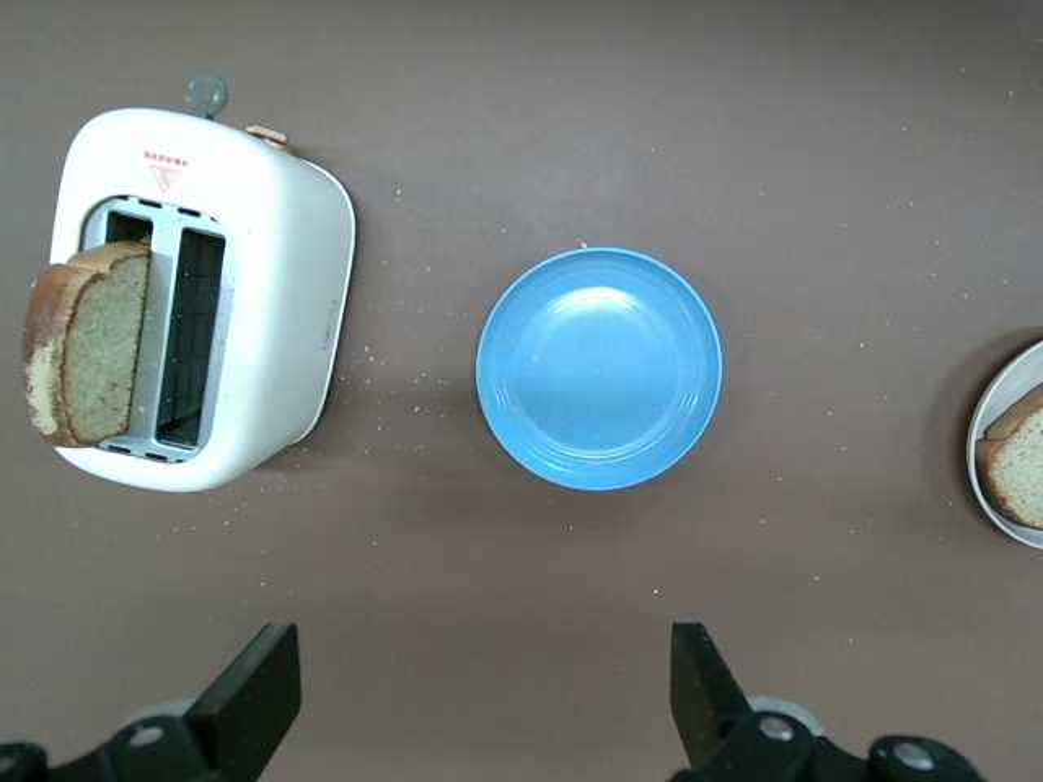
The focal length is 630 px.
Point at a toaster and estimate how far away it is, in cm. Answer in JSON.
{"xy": [248, 224], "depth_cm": 35.3}
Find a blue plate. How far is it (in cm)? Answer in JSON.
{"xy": [598, 349], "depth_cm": 52.4}
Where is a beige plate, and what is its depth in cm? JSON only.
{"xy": [998, 395], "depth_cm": 53.5}
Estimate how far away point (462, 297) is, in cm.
52.2
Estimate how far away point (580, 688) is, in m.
0.590
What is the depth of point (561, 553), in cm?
56.4
